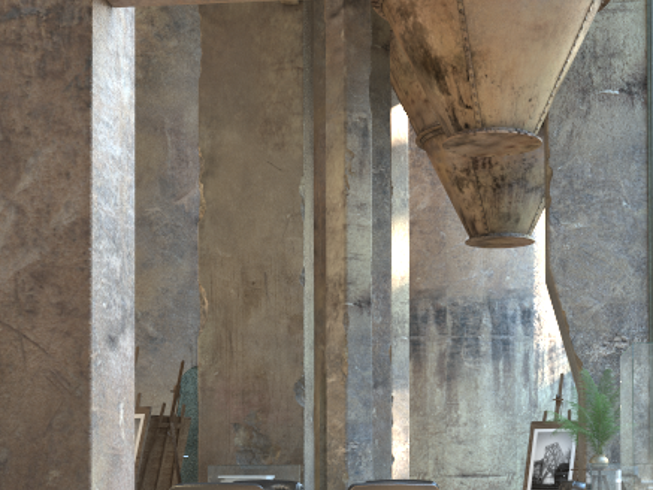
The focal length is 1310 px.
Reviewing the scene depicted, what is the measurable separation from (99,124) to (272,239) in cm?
688

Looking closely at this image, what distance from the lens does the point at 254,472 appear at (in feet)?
129

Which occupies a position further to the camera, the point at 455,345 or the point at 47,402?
the point at 455,345

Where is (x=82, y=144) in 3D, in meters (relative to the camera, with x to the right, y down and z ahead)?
(-1.17, -0.47, 6.52)

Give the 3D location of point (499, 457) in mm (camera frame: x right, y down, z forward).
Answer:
(2574, 3141, 19217)

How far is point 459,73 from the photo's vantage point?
10740 mm

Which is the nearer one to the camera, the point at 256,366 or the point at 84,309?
the point at 84,309

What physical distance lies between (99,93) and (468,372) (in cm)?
1339

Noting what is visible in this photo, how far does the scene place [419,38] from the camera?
10907 millimetres

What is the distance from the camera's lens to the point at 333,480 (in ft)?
40.1

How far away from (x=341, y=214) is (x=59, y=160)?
618cm

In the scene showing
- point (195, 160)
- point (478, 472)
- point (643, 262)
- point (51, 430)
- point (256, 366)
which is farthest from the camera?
point (195, 160)

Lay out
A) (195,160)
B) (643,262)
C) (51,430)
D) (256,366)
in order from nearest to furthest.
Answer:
(51,430) < (643,262) < (256,366) < (195,160)

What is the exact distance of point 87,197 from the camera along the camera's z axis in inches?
255

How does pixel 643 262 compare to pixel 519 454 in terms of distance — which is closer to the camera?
pixel 643 262

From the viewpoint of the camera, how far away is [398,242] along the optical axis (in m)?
17.2

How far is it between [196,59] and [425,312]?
5.54 metres

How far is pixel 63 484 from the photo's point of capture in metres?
6.26

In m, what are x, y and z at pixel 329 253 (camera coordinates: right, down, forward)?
(0.03, 0.09, 12.62)

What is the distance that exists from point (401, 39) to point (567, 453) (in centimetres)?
599

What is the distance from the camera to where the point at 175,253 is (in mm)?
20758

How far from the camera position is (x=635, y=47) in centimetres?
1276

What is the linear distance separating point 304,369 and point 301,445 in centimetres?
77
